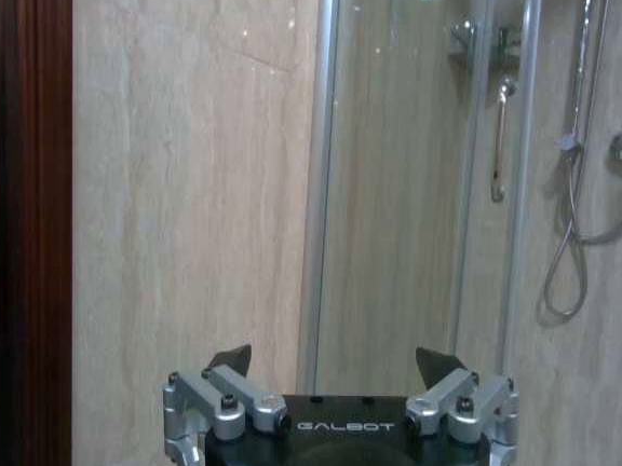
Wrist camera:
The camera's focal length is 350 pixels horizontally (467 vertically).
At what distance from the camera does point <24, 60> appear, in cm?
~49.9 cm
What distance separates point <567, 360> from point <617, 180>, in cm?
~45.7 cm
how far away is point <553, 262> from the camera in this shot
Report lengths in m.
~1.179 m
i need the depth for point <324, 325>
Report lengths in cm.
~87.7 cm
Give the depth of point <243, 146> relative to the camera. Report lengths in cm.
~74.7 cm
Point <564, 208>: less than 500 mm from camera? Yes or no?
no
